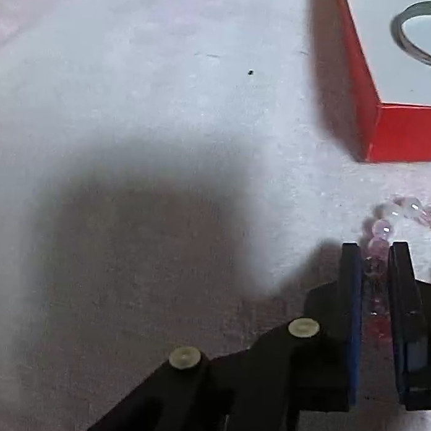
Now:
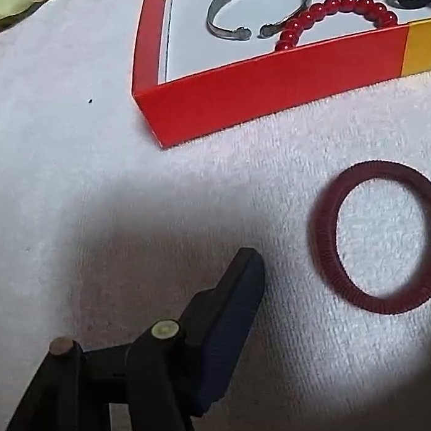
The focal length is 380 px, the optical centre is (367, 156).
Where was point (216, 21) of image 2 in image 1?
[409, 37]
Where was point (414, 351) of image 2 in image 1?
out of view
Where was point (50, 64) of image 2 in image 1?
[181, 6]
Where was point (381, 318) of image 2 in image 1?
out of view
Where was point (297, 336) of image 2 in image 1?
out of view
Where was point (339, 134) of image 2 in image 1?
out of view
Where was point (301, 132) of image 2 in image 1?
out of view
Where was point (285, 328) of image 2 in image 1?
out of view
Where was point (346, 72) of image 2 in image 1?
out of view
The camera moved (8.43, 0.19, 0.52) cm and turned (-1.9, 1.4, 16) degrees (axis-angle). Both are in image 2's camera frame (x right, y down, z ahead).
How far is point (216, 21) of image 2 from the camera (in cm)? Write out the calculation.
In image 1: (409, 37)
Lens distortion: too large to triangulate
Depth ≈ 20.2 cm
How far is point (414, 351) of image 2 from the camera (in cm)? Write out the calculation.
In image 1: out of view, so can't triangulate
Depth ≈ 10.4 cm
